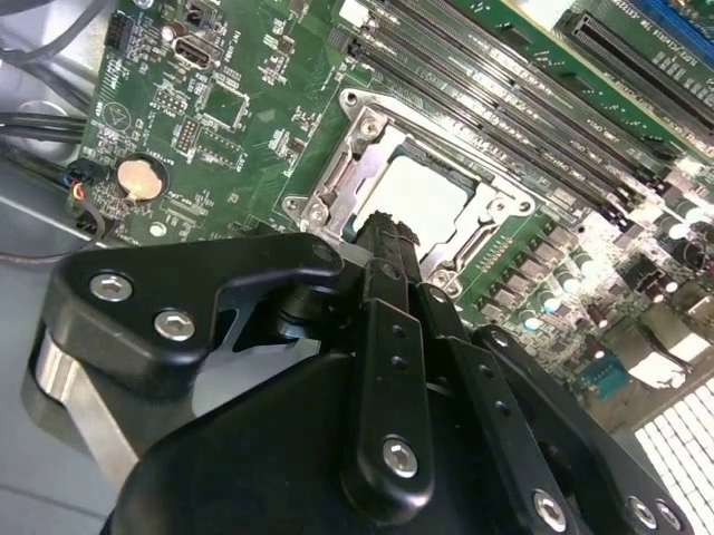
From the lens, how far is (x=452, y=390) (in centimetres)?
9.1

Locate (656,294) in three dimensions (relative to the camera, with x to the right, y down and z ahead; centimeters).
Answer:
(14.9, 1.5, 21.7)

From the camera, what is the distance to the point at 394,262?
130 mm

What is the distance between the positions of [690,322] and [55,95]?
0.32m

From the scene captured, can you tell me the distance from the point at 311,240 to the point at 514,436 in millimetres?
64

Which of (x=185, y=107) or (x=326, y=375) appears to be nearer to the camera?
(x=326, y=375)

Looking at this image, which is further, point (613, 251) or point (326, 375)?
point (613, 251)

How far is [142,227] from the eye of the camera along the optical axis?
220mm

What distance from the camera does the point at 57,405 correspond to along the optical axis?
74mm

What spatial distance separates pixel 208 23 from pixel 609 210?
0.19 m

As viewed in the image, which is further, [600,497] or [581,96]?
[581,96]

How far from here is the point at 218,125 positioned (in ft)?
0.63

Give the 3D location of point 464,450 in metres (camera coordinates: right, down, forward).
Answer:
(0.019, 0.033, 0.078)

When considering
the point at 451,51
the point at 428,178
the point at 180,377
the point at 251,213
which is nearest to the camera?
the point at 180,377

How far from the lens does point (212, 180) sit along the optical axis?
20.5cm

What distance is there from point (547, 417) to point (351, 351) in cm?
4.7

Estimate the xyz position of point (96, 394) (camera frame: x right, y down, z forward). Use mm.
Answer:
(-38, 19, 65)

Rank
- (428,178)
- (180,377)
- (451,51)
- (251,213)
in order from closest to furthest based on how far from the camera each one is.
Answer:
(180,377) → (451,51) → (428,178) → (251,213)

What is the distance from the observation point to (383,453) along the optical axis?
6.2cm

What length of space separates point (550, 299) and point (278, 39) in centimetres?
17.5

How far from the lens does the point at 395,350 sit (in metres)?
0.09

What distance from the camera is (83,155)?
7.95 inches

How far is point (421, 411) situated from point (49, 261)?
18.5cm
